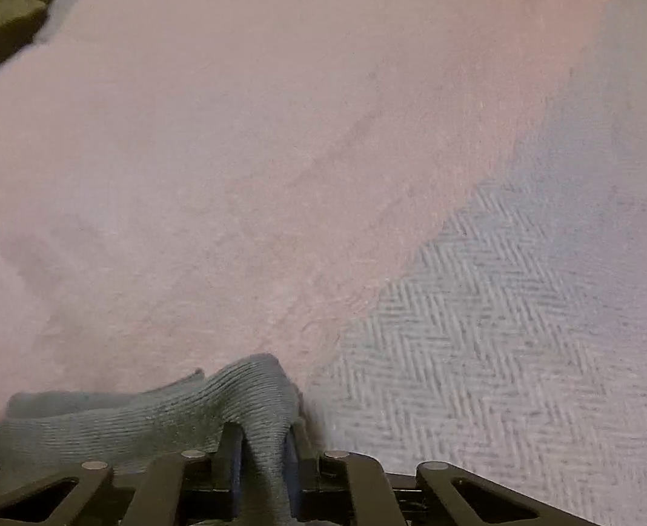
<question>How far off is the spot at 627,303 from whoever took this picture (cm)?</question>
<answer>15.3 centimetres</answer>
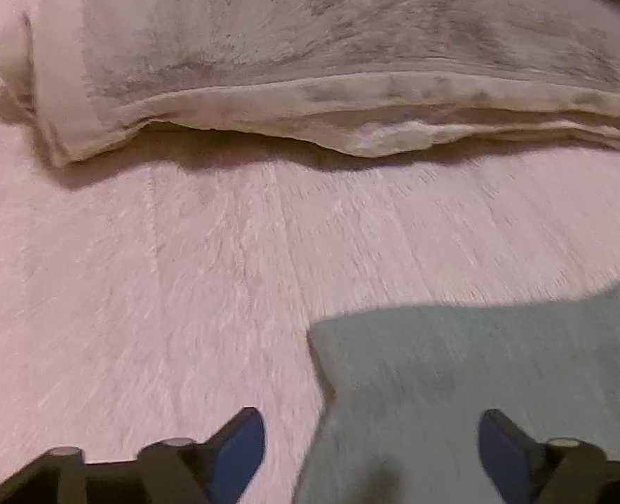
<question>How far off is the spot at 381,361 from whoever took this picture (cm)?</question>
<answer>24.0 centimetres</answer>
